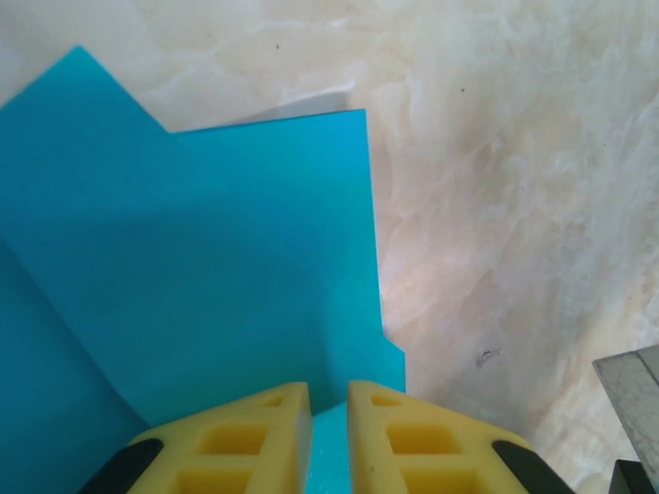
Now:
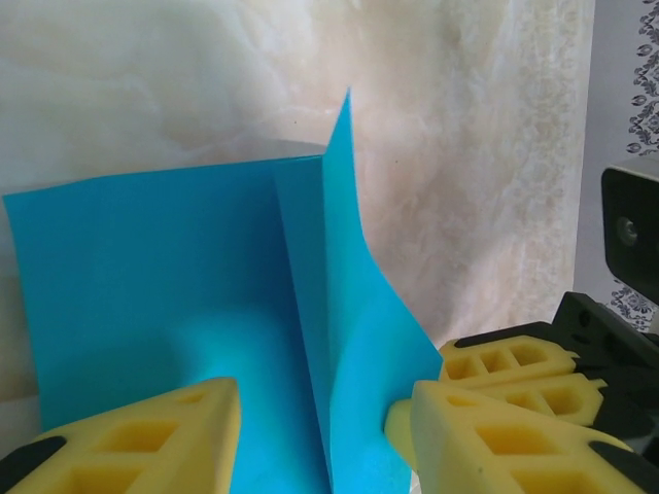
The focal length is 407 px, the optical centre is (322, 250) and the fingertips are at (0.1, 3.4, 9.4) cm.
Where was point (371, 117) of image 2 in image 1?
[454, 25]
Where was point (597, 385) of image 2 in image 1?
out of view
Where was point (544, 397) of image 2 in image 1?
out of view
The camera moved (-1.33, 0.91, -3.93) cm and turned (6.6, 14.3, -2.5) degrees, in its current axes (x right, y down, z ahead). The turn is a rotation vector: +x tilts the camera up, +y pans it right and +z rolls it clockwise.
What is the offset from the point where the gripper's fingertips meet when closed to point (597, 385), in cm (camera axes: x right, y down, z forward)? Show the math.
Match in image 1: out of view, so can't triangulate
Estimated depth ≈ 10.4 cm
Right of the camera = (x − centre x) × depth ÷ focal length = (597 − 322) × 10.4 ÷ 407 = 7.0 cm
Down from the camera = (y − centre y) × depth ÷ focal length = (385 − 250) × 10.4 ÷ 407 = 3.4 cm
Offset = (right, down, depth) − fingertips = (7.0, 3.4, 10.4) − (0.1, 3.4, 9.4) = (6.9, 0.0, 1.0) cm
Between the fingers? no
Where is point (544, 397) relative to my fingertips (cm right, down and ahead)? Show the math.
Match in image 1: out of view, so can't triangulate
Estimated depth ≈ 10.6 cm
Right of the camera = (x − centre x) × depth ÷ focal length = (544 − 322) × 10.6 ÷ 407 = 5.8 cm
Down from the camera = (y − centre y) × depth ÷ focal length = (397 − 250) × 10.6 ÷ 407 = 3.8 cm
Offset = (right, down, depth) − fingertips = (5.8, 3.8, 10.6) − (0.1, 3.4, 9.4) = (5.7, 0.4, 1.2) cm
Between the fingers? no
